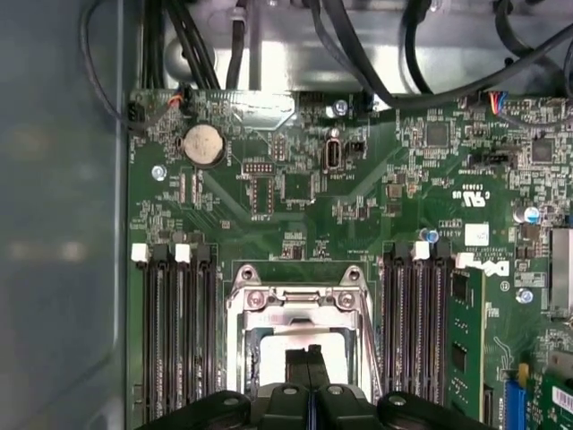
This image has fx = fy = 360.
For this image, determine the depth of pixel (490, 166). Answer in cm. 18.9 cm
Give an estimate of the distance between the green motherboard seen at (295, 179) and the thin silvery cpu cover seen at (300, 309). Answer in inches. 2.6 in
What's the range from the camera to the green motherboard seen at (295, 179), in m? 0.187 m
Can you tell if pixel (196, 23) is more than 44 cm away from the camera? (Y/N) N
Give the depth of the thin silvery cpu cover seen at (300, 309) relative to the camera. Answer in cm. 18.0 cm
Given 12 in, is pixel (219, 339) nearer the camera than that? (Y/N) Y
